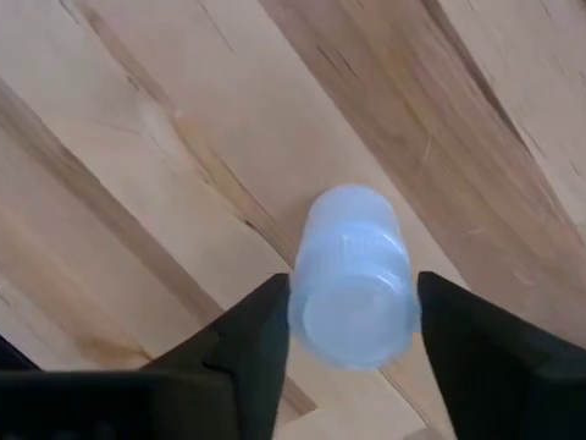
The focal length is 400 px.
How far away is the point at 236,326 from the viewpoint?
0.073 meters

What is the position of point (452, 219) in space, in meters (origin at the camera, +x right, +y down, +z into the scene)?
(0.060, 0.000, 0.145)

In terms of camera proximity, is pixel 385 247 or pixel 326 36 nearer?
pixel 385 247

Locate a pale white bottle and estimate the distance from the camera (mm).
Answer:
[349,280], 90 mm

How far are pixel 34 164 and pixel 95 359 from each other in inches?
3.66

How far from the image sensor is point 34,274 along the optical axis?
0.176m

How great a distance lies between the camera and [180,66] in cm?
13.7

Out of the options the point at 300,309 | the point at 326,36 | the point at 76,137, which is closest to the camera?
the point at 300,309

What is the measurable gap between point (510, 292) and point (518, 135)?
6.4 cm

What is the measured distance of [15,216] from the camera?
0.166m

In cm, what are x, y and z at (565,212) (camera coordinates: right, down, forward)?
(10.1, -0.3, 13.9)

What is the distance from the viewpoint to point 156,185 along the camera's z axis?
15.4cm

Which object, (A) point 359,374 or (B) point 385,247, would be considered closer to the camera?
(B) point 385,247

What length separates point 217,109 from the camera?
0.141 m

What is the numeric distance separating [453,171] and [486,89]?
0.096 ft

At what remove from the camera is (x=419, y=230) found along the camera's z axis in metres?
0.148

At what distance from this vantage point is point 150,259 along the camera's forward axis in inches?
6.56

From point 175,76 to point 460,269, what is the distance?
128mm
